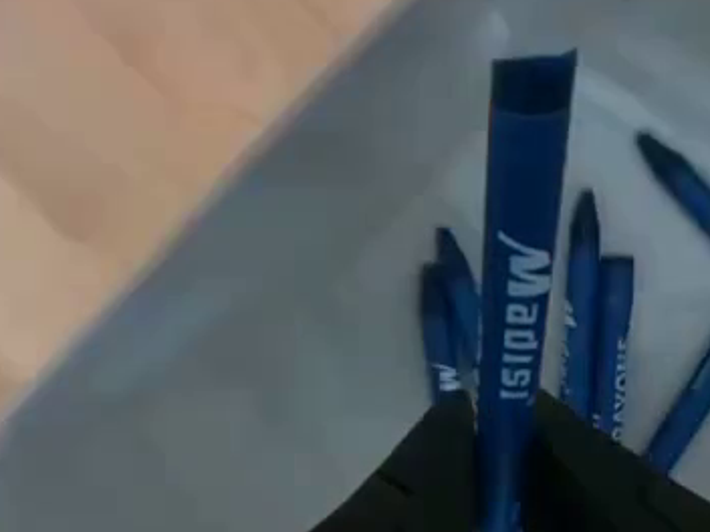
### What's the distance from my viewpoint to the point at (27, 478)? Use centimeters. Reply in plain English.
The point at (27, 478) lies at roughly 21.0 cm from the camera.

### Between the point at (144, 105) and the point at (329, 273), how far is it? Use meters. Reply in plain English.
Straight-line distance, the point at (329, 273) to the point at (144, 105): 0.073 m.

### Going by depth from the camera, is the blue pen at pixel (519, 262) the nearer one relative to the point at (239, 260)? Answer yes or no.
Yes.

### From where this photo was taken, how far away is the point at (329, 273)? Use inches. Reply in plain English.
The range from the camera to the point at (329, 273) is 7.2 in.

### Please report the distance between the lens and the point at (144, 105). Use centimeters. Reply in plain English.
The camera is separated from the point at (144, 105) by 19.8 cm.

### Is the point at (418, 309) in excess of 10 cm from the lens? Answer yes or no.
Yes.

